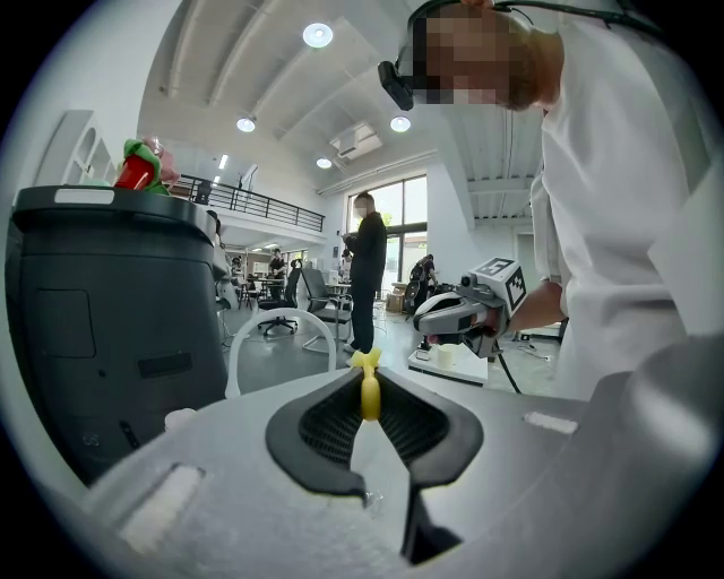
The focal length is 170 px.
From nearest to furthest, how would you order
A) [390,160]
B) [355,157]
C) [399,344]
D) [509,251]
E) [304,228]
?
[399,344] → [509,251] → [390,160] → [355,157] → [304,228]

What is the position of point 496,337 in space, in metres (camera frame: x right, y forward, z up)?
(0.199, 0.216, -0.081)

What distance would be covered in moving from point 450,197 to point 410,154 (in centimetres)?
168.6

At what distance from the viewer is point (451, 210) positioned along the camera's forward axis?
13.211 feet

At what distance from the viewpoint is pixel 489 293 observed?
8.75 inches

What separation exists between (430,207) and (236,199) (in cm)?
559.1

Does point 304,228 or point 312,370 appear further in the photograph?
point 304,228

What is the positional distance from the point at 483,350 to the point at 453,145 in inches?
80.96

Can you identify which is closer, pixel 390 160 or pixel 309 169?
pixel 390 160

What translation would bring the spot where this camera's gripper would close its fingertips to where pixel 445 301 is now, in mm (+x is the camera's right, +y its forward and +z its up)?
(131, 168, 24)

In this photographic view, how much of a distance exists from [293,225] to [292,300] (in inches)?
164.92

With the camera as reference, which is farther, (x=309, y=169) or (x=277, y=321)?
(x=309, y=169)

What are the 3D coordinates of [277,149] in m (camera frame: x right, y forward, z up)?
(-2.780, 4.271, 4.306)

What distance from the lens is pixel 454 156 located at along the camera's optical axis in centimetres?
154.3

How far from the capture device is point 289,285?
8.127ft

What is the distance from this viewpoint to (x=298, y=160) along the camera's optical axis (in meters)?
5.031

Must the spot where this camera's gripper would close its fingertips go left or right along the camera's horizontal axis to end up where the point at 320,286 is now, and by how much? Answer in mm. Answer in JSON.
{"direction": "left", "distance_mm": 578}

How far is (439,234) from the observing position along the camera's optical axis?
427.3 centimetres

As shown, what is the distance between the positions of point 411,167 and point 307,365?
561.6 centimetres

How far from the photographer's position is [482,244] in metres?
3.658

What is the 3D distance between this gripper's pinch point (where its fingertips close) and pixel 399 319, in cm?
391.2

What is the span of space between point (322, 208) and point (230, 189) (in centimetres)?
351.7

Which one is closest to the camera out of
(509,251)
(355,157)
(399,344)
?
(399,344)

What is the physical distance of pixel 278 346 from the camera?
6.338ft

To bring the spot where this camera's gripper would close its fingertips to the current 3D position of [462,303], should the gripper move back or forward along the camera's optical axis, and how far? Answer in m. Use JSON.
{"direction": "forward", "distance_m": 0.127}

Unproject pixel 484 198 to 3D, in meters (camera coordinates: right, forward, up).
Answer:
(2.247, 2.617, 1.611)

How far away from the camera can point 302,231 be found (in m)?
5.934
